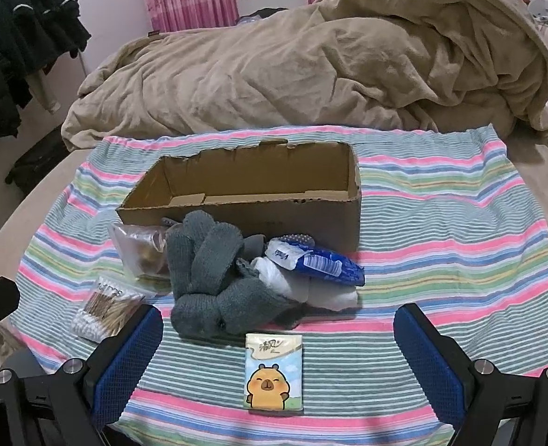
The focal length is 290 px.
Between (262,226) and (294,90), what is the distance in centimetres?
31.6

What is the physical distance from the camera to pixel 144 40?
73.4cm

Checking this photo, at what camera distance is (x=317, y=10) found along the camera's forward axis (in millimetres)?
558

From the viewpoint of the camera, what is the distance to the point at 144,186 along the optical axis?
33.4 centimetres

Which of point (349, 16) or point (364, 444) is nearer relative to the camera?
point (364, 444)

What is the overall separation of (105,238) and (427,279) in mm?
418

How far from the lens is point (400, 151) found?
413mm

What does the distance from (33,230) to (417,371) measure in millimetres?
661

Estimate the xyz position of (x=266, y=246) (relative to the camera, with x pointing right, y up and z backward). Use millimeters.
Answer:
(-6, -20, -253)

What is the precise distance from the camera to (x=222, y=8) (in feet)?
7.03

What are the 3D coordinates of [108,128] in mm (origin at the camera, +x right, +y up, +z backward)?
(-450, 254, -657)

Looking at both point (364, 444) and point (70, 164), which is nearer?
point (364, 444)

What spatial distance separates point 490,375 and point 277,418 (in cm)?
19.6

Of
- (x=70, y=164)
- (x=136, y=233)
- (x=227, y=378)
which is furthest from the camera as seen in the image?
(x=70, y=164)

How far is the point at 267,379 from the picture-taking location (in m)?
0.20

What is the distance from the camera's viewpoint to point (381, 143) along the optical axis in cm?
42.7

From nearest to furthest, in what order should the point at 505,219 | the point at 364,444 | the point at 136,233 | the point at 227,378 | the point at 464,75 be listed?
the point at 364,444 < the point at 227,378 < the point at 136,233 < the point at 505,219 < the point at 464,75

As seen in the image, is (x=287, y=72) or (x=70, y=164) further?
(x=70, y=164)

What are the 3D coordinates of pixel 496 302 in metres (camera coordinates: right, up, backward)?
(0.235, -0.084, -0.228)

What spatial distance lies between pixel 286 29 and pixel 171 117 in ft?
1.14

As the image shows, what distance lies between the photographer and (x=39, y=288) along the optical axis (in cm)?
31.3

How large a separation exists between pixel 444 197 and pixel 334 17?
0.46 metres

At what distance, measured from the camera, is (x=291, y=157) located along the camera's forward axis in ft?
1.14
